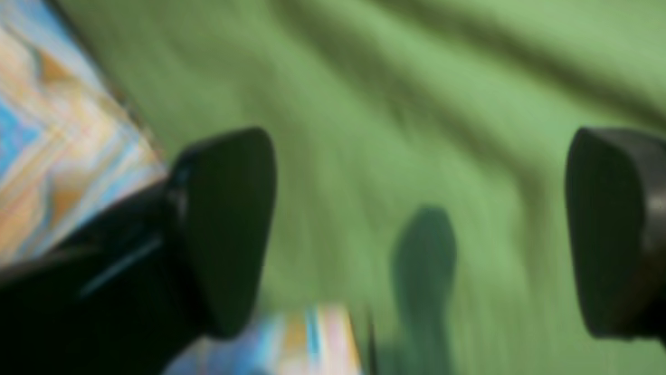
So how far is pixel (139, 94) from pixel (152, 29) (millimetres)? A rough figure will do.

29 millimetres

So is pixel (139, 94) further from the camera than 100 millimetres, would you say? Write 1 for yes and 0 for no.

1

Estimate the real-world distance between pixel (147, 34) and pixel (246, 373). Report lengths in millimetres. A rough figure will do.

147 millimetres

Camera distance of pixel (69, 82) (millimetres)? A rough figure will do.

224 millimetres

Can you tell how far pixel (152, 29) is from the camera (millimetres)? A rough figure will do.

228 millimetres

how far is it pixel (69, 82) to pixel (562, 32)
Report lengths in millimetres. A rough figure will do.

226 millimetres

